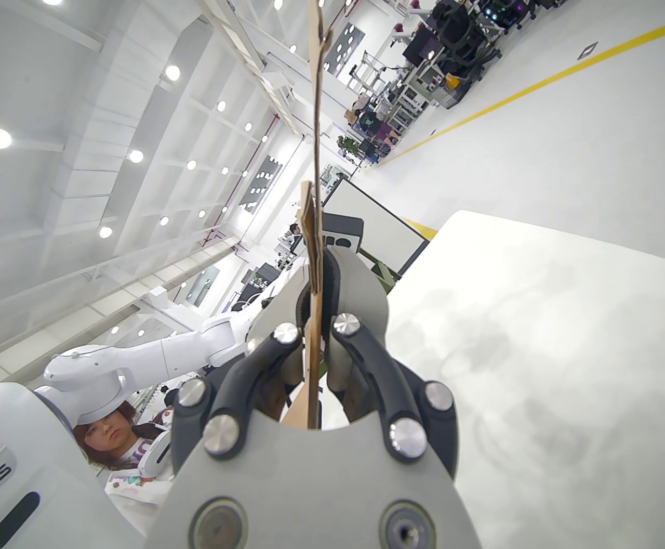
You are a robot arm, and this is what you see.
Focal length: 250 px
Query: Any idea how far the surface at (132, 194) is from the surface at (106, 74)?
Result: 2.17 m
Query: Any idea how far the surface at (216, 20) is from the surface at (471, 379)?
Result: 4.94 m
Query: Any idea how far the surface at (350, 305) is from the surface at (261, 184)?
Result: 7.05 m
